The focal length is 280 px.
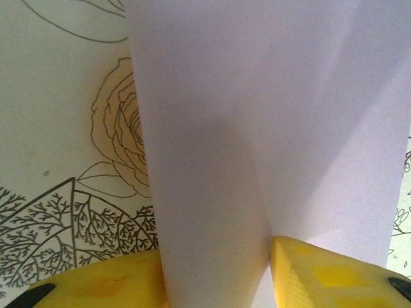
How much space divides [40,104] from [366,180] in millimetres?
100

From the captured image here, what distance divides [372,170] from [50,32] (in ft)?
0.334

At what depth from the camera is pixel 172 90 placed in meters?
0.067

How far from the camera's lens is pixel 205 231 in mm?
80

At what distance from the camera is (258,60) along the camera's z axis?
0.069 meters

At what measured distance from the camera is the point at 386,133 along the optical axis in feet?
0.287

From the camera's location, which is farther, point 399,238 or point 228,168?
point 399,238

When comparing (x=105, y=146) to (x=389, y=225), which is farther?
(x=389, y=225)

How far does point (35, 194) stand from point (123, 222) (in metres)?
0.024

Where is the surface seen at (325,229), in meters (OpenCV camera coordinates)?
(0.042, 0.026, 0.095)

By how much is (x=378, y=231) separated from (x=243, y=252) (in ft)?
0.186

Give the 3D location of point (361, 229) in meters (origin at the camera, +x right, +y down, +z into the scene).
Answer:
(0.058, 0.028, 0.099)

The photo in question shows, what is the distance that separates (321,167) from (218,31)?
0.051 meters

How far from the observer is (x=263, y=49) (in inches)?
2.71

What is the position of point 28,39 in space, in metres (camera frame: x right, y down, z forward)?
(-0.040, -0.026, 0.062)

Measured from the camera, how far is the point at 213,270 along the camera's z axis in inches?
3.33

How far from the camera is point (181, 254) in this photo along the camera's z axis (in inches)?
3.15

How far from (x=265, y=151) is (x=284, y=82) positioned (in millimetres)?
20

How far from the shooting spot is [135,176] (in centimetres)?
7.8

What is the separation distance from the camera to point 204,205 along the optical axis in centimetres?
7.7

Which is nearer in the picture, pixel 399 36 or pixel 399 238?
pixel 399 36
